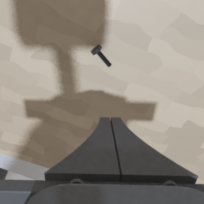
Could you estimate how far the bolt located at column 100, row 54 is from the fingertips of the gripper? 2.7 inches.
